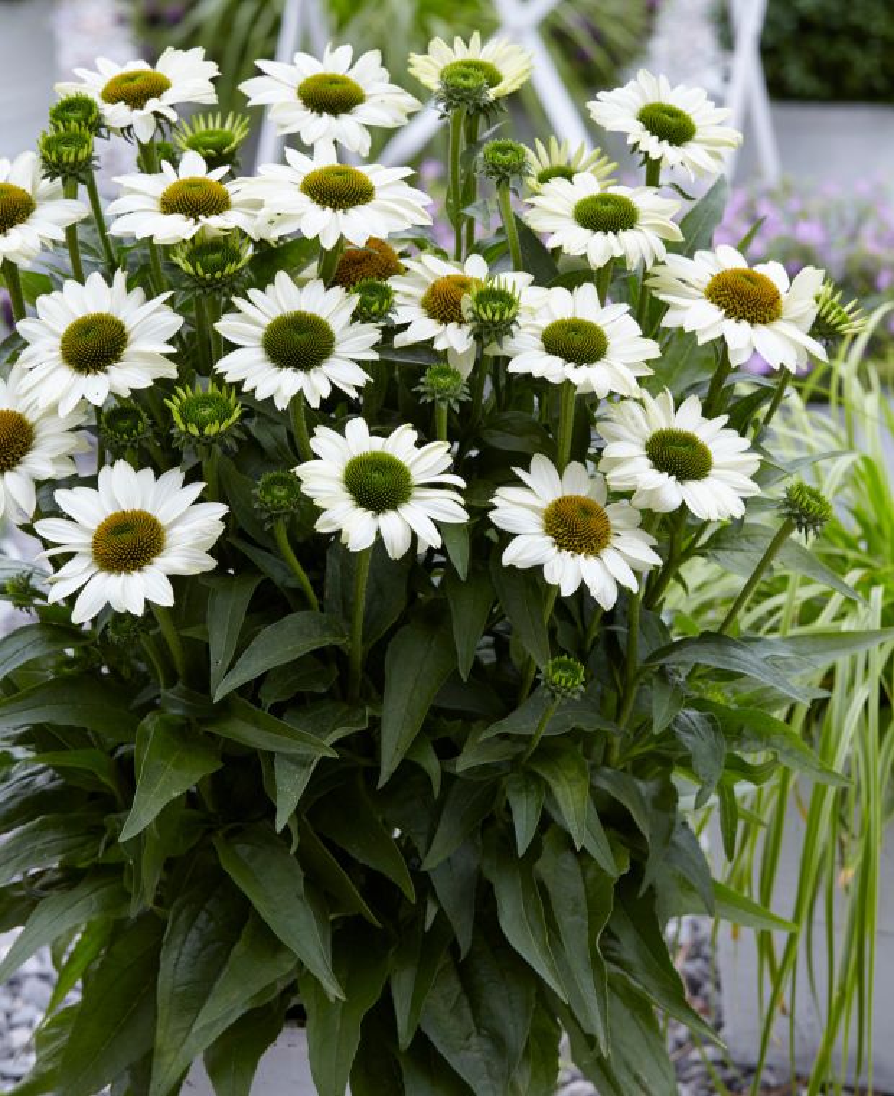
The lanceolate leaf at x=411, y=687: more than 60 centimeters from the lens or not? yes
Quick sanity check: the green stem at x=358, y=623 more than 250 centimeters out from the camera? no
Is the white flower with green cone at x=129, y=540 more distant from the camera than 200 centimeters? no
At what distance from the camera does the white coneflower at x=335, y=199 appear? The white coneflower at x=335, y=199 sits about 111.8 centimeters away.
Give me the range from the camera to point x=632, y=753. Close to 123.7 centimeters.
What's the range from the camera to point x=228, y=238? 113.4 centimeters or so.
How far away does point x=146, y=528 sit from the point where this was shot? Maybe 106.9 centimeters.
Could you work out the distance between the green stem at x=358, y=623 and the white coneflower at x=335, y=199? I get 22.0 centimeters.
